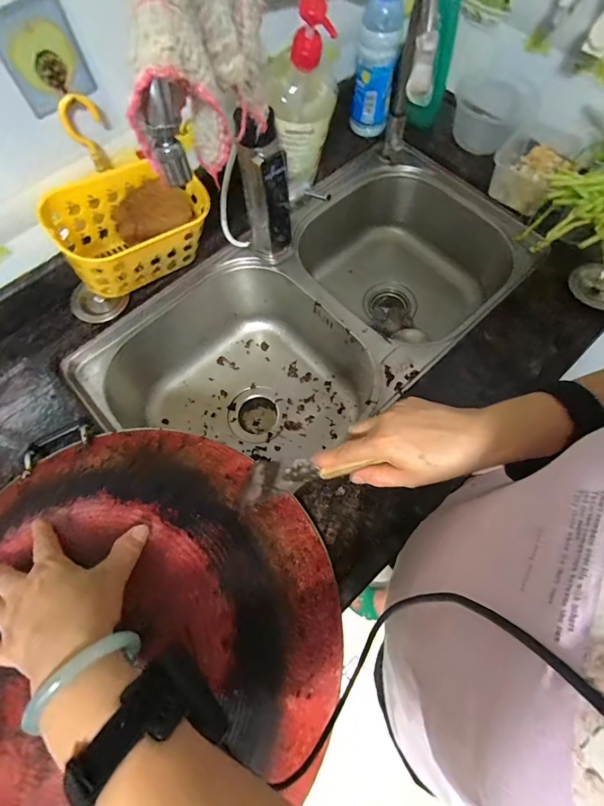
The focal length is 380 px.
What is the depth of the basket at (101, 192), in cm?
50.5
